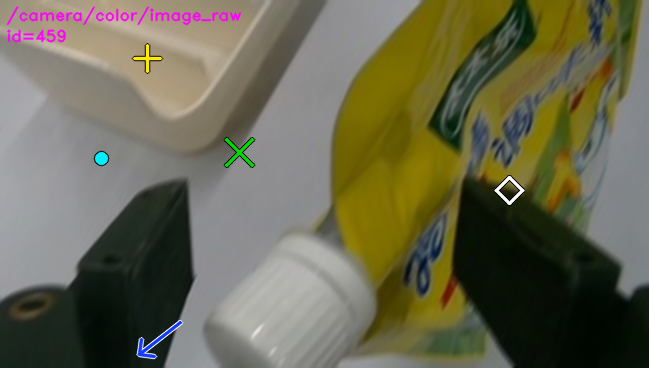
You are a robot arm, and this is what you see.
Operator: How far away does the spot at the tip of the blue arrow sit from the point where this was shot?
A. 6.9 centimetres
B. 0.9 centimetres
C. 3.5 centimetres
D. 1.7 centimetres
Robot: A. 6.9 centimetres
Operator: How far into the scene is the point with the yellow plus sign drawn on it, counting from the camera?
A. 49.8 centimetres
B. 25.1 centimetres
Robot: B. 25.1 centimetres
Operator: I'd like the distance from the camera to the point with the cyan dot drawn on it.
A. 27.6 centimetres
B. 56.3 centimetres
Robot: A. 27.6 centimetres
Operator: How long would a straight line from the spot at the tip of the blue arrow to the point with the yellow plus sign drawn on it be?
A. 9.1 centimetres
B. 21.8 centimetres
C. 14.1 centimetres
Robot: B. 21.8 centimetres
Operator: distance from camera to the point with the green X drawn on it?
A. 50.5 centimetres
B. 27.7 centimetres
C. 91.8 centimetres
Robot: B. 27.7 centimetres
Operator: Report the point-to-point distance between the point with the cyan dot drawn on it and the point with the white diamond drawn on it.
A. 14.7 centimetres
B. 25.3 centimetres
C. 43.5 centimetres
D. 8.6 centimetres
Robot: B. 25.3 centimetres
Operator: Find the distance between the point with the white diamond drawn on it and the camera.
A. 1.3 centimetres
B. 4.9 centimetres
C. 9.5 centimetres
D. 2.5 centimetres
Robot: C. 9.5 centimetres
